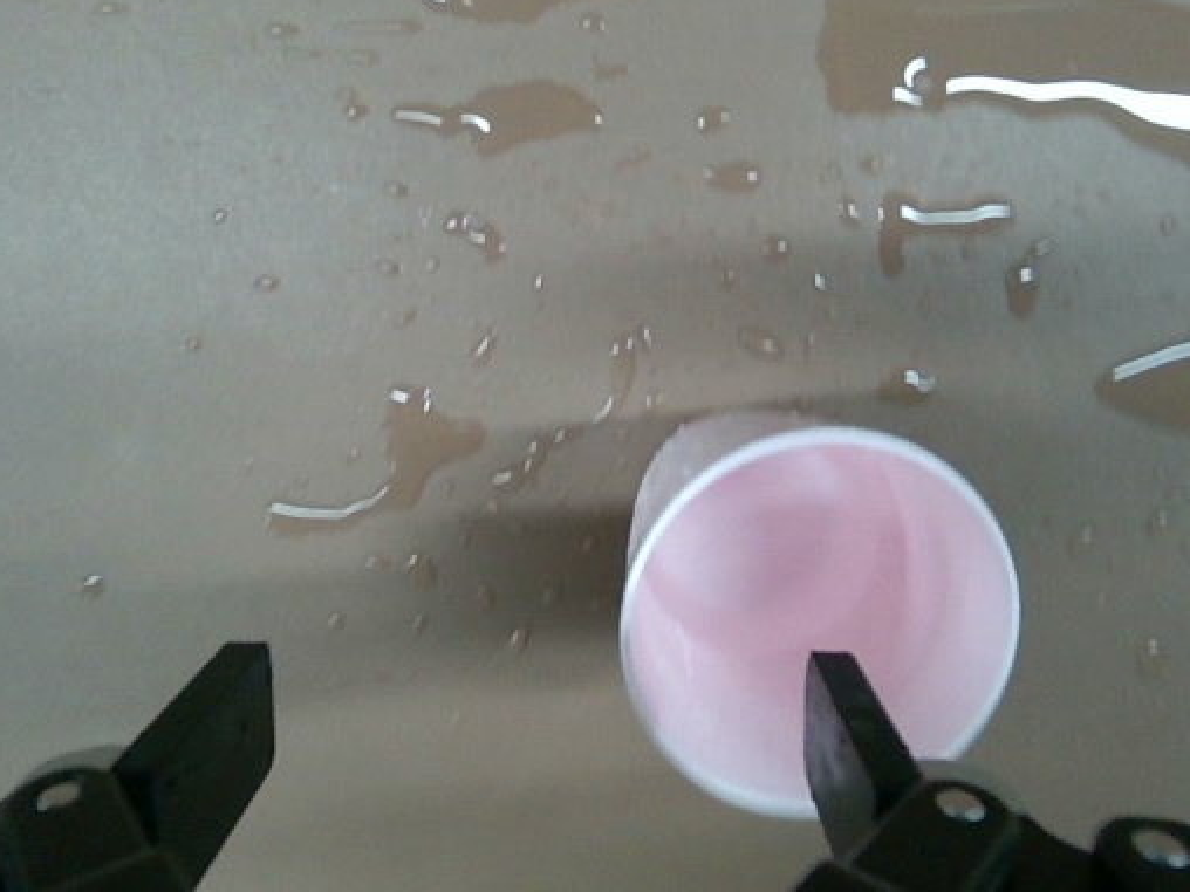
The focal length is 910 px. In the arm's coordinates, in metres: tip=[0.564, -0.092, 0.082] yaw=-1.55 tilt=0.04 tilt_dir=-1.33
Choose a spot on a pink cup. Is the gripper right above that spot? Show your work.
Pink cup: at (790, 537)
Going straight down, the gripper lands at: (549, 554)
Offset right in the picture ~ 0.067 m
Offset up in the picture ~ 0.005 m
Picture right, in the arm's axes = (cos(yaw), sin(yaw)) = (cos(-1.55), sin(-1.55)) = (0.021, -1.000)
Picture up, in the arm's axes = (-sin(yaw), cos(yaw)) = (1.000, 0.021)
Move = offset right * picture right + offset up * picture up = 0.067 * (0.021, -1.000) + 0.005 * (1.000, 0.021) = (0.006, -0.067) m
Target = tip + move = (0.564, -0.092) + (0.006, -0.067) = (0.570, -0.159) m
Length of the move = sqrt(0.006**2 + (-0.067)**2) = 0.067 m
Lined up (within 0.02 m)? 0.067 >= 0.02, so no
